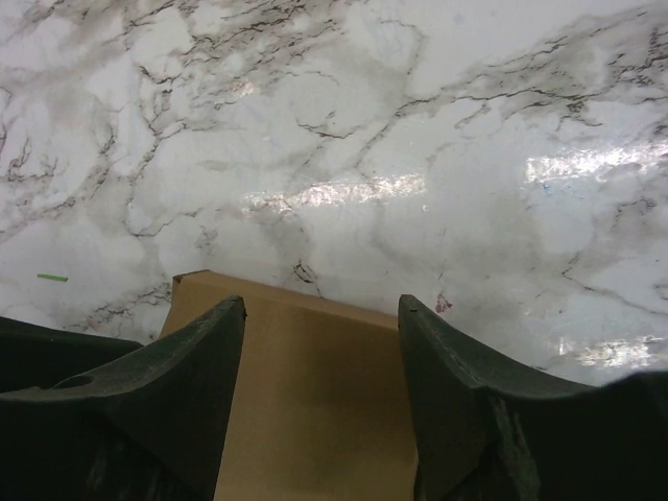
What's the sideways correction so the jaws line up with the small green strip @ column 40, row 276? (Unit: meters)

left: 0.197 m

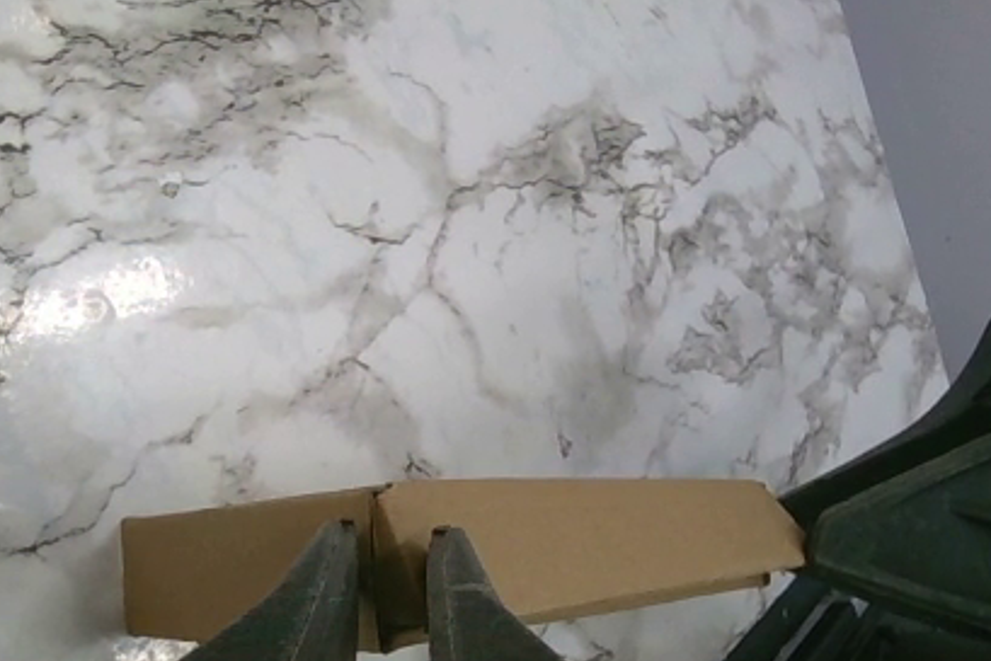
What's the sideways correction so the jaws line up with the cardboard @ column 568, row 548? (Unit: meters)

right: 0.031 m

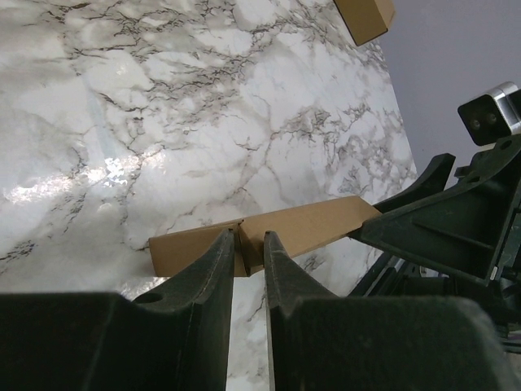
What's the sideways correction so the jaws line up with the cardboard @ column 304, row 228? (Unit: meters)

right: 0.029 m

